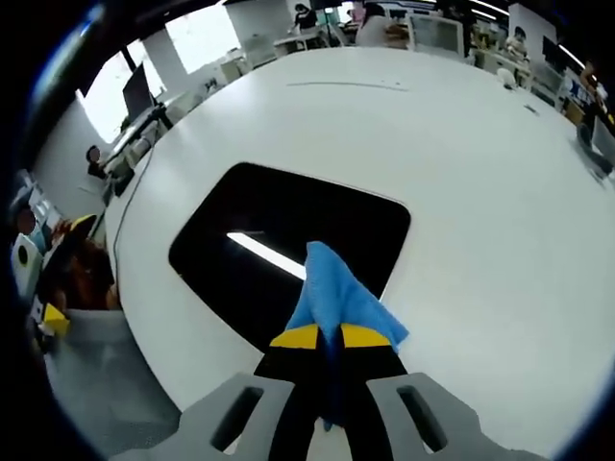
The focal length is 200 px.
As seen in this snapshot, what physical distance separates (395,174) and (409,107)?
171mm

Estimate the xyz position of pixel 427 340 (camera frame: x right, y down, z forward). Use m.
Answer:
(0.073, 0.072, 0.112)

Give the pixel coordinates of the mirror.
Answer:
(288,250)

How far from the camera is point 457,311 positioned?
0.115 metres

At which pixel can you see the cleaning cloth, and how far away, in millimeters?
[336, 297], 115 millimeters

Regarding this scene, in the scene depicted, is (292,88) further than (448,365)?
Yes

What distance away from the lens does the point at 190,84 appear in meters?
2.912

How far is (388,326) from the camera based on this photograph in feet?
0.362

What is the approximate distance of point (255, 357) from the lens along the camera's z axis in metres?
0.128

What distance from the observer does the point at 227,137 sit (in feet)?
1.009

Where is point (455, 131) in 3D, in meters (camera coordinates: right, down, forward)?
(0.187, -0.144, 0.209)

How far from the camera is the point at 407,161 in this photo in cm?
19.2

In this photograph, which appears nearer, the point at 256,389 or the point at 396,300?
the point at 256,389

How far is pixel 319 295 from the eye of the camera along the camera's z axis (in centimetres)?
11.4

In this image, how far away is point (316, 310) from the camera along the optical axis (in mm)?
109

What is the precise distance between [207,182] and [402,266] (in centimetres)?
26.4

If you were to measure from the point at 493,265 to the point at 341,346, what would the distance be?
0.465 feet

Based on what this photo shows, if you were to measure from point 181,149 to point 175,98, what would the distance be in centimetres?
207.3

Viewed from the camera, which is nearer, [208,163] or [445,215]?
[445,215]
